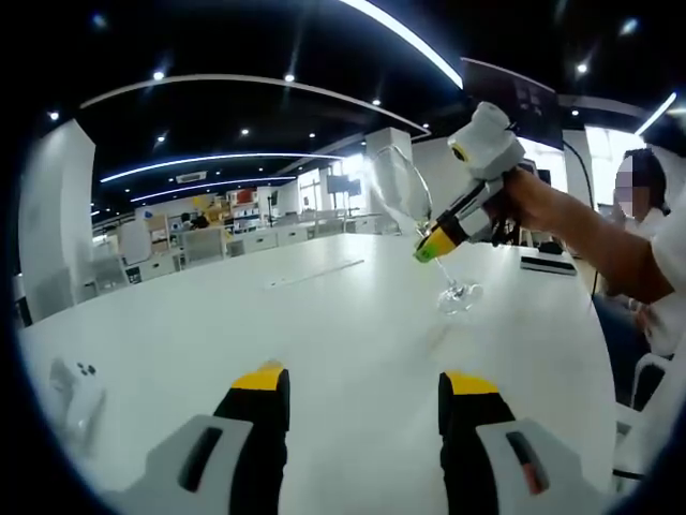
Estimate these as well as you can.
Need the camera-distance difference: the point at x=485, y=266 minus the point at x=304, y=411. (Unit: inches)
14.2
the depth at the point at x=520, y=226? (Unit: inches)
10.2
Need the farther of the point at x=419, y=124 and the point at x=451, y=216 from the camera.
point at x=419, y=124
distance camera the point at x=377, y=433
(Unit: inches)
5.6
